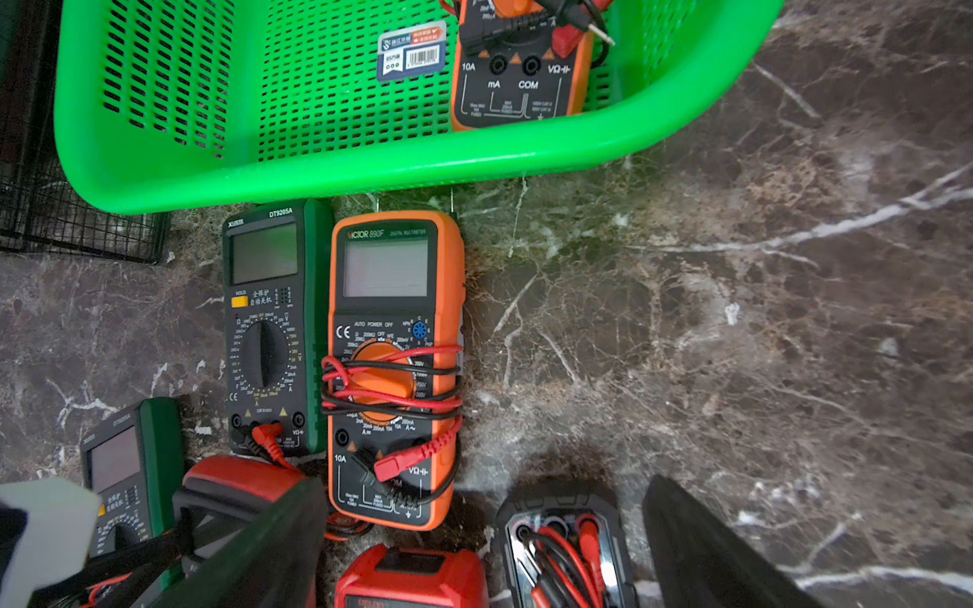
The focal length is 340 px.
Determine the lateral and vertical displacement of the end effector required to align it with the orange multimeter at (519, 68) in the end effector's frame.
1.9 cm to the right, 11.3 cm up
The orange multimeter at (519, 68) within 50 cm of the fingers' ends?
Yes
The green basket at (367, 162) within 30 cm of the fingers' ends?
Yes
